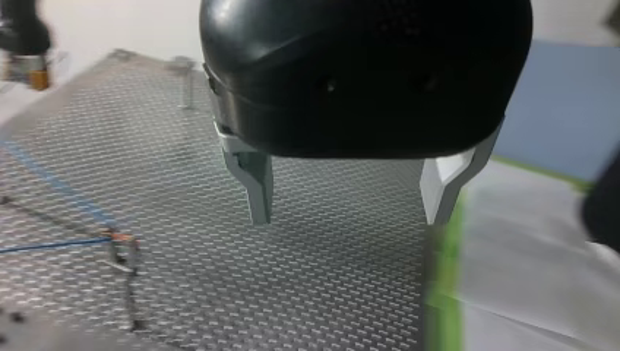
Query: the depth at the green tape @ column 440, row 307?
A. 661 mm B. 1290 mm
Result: A. 661 mm
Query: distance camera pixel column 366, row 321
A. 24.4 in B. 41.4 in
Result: A. 24.4 in
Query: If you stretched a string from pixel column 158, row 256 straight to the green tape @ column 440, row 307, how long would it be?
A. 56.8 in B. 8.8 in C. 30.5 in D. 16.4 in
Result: D. 16.4 in
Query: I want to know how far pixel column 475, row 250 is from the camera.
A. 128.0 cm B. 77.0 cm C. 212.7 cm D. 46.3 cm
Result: B. 77.0 cm
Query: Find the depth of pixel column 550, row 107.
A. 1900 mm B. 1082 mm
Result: B. 1082 mm
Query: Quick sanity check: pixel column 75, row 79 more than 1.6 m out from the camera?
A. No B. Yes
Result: A. No
